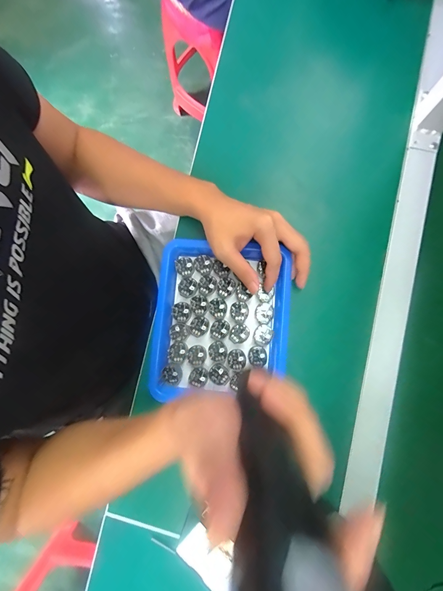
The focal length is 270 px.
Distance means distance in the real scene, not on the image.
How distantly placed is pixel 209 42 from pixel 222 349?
1006 mm

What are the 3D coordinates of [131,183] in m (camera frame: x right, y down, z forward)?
(-0.123, -0.154, 0.376)

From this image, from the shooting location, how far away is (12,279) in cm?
22.2

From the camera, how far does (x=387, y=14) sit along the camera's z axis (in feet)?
1.40

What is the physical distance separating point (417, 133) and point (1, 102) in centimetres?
49.8

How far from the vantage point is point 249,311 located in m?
0.37

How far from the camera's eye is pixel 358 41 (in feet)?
1.52

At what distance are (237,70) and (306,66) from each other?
9.35 inches

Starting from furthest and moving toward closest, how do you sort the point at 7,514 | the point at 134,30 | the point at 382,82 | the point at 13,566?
1. the point at 134,30
2. the point at 13,566
3. the point at 382,82
4. the point at 7,514

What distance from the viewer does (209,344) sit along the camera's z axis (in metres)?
0.38

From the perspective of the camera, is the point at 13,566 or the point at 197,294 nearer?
the point at 197,294

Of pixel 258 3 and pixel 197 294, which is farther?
pixel 258 3

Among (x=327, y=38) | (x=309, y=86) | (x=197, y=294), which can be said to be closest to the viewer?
(x=197, y=294)

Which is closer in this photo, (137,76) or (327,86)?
(327,86)

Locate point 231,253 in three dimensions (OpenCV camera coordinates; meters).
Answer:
(0.012, -0.050, 0.324)

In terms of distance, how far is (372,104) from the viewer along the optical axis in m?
0.47

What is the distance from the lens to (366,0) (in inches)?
17.19

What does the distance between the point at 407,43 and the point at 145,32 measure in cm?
161.7

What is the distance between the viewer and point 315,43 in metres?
0.54

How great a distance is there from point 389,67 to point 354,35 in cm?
9.7

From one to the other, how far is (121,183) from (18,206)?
0.17m

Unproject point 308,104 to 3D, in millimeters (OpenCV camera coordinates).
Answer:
(193, -426, 610)

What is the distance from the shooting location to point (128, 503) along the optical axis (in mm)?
376
